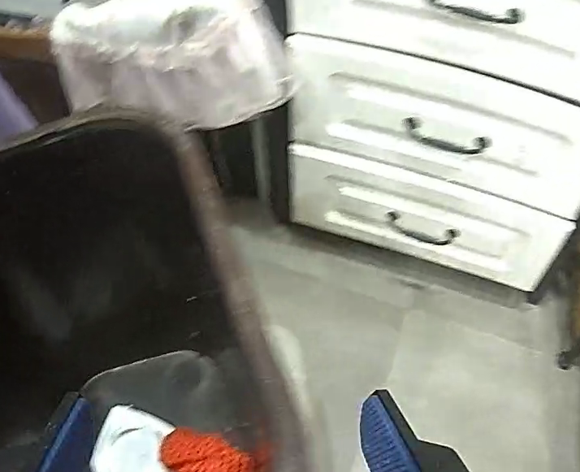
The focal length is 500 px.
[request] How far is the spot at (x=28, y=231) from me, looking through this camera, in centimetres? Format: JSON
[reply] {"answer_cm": 34.3}
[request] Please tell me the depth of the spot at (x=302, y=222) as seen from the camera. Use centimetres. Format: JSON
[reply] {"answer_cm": 86.3}
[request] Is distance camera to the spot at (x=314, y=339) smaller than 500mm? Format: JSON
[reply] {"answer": false}
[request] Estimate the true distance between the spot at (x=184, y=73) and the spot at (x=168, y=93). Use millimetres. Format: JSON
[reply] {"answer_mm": 50}
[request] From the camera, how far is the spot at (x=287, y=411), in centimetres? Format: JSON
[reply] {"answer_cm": 18.6}
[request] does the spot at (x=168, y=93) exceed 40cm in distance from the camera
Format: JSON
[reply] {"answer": true}
